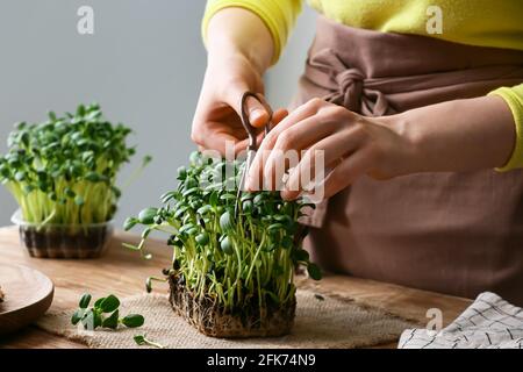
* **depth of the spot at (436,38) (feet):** 5
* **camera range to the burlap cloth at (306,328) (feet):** 4
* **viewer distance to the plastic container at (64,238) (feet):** 5
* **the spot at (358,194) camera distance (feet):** 5
